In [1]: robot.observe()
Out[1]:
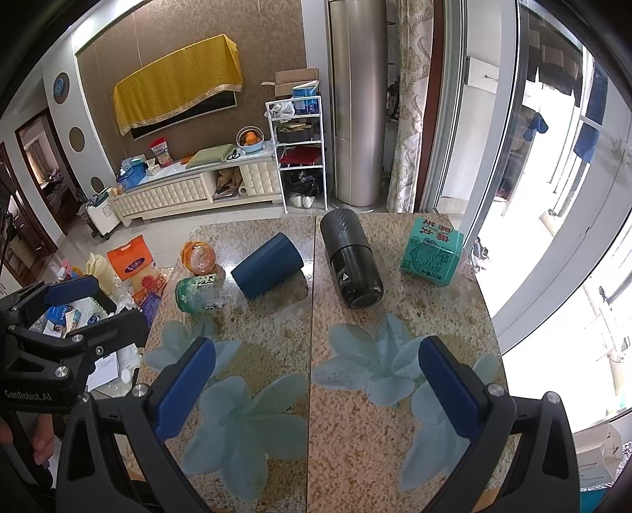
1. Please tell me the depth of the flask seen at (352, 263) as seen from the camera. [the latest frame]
The depth is 0.373 metres.
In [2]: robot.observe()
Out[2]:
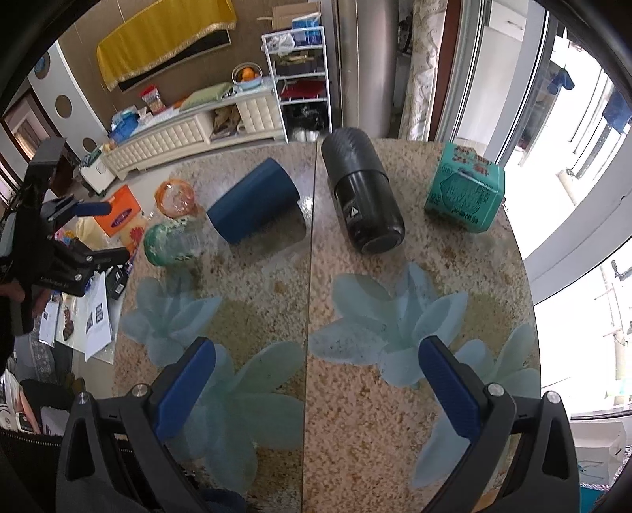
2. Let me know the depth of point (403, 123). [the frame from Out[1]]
I'd estimate 1.184 metres.
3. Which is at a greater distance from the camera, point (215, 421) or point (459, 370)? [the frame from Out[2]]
Point (215, 421) is deeper.
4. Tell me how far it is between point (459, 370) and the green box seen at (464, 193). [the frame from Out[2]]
About 0.239 metres apart.
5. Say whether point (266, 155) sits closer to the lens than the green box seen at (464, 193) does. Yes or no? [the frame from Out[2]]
No.
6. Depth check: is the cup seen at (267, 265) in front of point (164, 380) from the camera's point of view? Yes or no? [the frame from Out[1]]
No.
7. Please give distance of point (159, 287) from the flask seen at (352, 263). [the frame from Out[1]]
Close to 0.826 metres.
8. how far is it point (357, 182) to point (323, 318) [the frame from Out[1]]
Approximately 1.394 metres.
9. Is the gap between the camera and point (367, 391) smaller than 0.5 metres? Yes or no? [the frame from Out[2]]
Yes.
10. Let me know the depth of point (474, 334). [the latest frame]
Estimated at 0.246 metres.
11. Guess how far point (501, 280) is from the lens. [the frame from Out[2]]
Estimated at 0.269 metres.
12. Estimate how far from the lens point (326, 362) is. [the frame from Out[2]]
The camera is 0.255 metres from point (326, 362).
